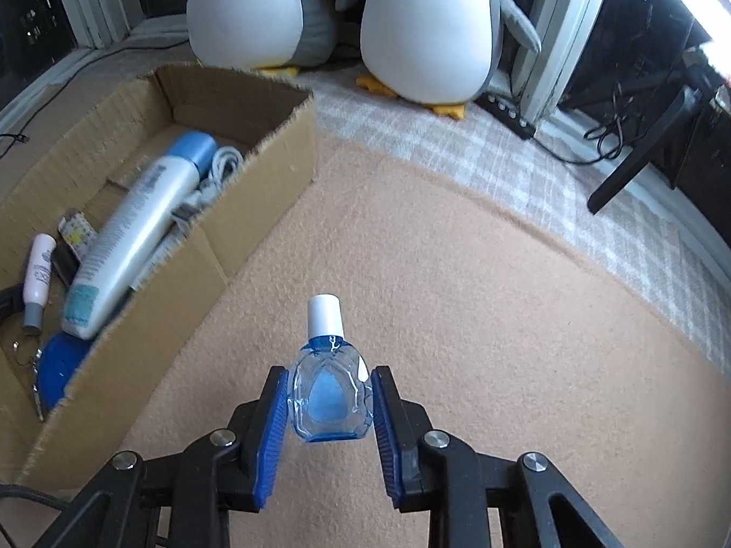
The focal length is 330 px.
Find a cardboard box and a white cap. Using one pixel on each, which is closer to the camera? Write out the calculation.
Cardboard box: at (266, 118), depth ≈ 19.8 cm
White cap: at (322, 311), depth ≈ 12.7 cm
Compare the depths: 12.7 < 19.8
Closer to the camera: white cap
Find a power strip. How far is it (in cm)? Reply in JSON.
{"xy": [498, 105], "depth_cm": 25.8}
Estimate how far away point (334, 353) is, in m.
0.117
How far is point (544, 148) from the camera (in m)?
0.246
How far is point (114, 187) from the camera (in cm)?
21.3
